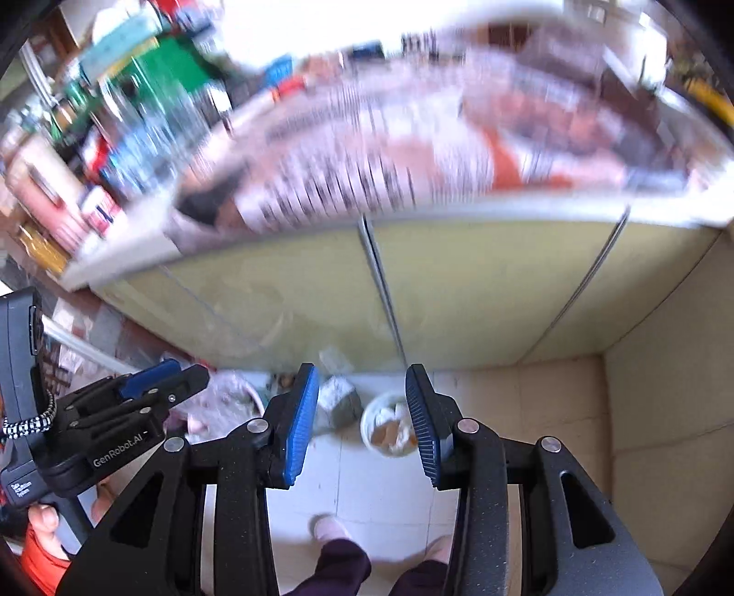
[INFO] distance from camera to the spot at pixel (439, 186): 7.9 inches.
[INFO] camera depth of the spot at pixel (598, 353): 27.0 inches.
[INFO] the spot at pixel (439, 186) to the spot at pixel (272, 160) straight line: 6.7 inches.
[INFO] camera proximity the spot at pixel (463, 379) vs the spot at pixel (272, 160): The spot at pixel (272, 160).
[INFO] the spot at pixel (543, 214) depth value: 9.4 inches.
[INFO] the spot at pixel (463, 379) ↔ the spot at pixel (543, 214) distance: 26.4 inches.
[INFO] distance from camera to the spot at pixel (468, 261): 12.8 inches.
